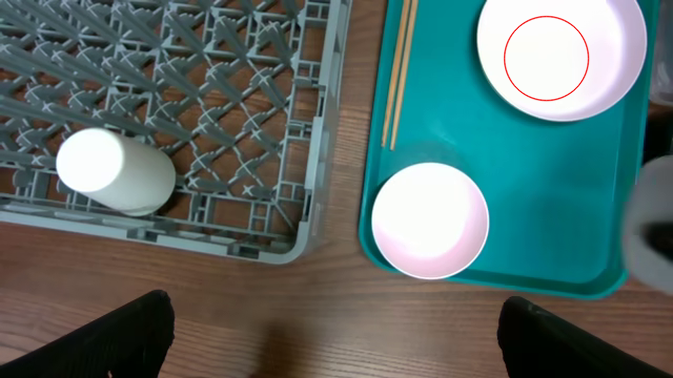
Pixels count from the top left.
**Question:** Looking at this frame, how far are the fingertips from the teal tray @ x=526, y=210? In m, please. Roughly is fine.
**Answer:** 0.37 m

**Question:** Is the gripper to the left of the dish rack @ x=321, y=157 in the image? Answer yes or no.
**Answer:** no

